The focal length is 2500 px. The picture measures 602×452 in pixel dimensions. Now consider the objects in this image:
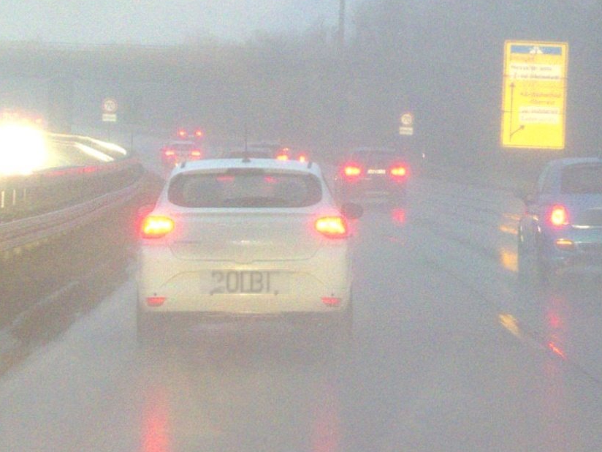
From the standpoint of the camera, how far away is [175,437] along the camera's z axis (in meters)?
18.6

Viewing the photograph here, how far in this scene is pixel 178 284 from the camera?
18.7 meters

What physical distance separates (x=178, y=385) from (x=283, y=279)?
1.11 m

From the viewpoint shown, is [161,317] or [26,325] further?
[26,325]

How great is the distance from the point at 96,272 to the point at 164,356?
80 centimetres

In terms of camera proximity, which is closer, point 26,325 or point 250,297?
point 250,297

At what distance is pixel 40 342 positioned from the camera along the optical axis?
18.6 m

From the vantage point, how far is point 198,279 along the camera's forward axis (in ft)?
61.1

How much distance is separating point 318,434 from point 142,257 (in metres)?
1.85

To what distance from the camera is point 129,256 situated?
1862cm

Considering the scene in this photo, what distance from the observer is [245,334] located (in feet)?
61.3

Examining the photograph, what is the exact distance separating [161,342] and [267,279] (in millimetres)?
920

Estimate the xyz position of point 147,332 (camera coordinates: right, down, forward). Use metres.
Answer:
(-1.13, 0.78, 18.54)

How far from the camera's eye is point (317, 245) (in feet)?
61.2

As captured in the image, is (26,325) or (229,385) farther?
(26,325)

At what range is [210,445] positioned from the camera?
18631mm

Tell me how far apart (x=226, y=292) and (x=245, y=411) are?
35.2 inches

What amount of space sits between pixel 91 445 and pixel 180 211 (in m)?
1.85

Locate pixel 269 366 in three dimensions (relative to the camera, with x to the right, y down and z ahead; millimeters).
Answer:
(-238, 1034, 18596)

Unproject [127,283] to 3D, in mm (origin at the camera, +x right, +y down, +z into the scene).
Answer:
(-1289, 425, 18677)

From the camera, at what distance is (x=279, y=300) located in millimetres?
18569
